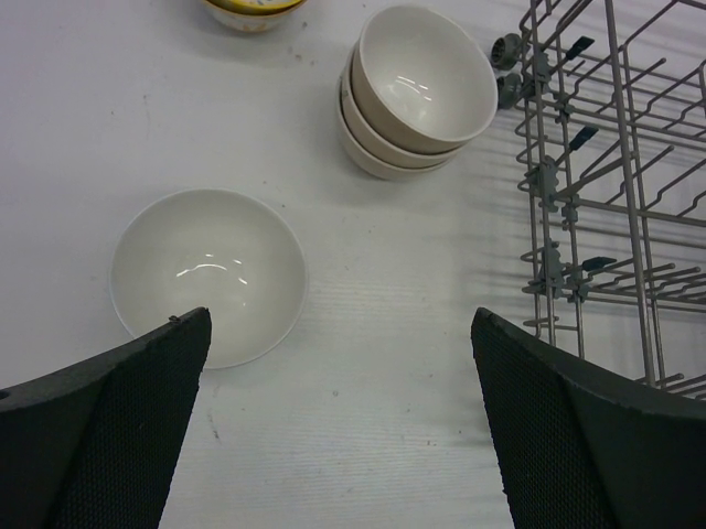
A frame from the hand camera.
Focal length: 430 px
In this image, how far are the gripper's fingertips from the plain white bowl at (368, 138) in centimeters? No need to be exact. about 21 cm
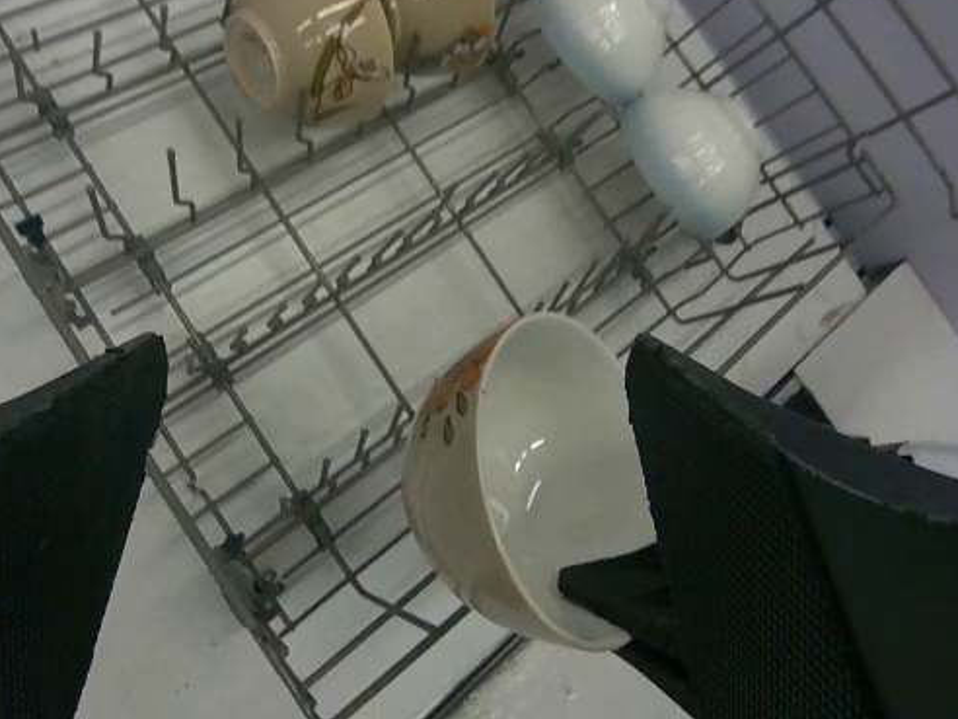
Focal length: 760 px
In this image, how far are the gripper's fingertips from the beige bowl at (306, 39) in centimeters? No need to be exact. about 33 cm
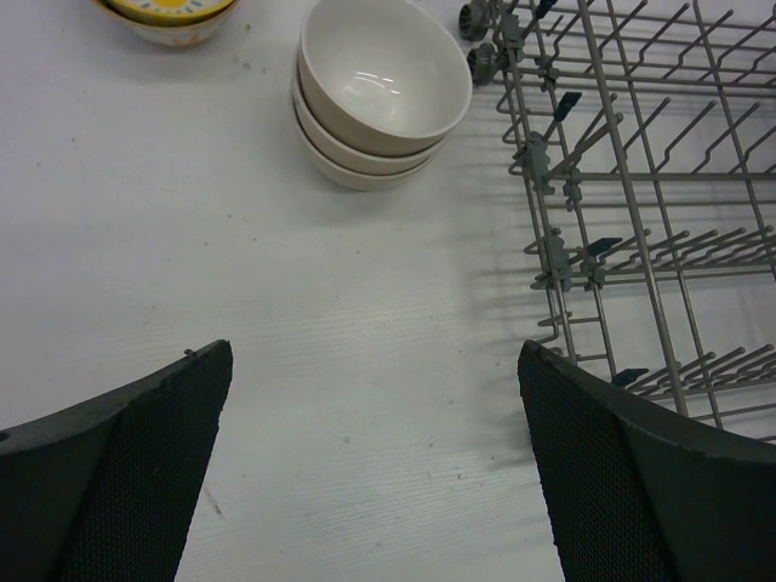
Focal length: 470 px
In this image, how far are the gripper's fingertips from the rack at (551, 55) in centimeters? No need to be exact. about 45 cm
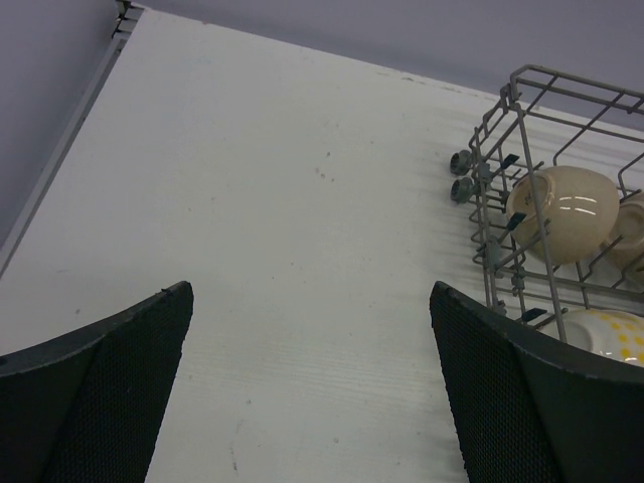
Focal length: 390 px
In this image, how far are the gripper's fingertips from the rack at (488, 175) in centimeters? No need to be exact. about 39 cm
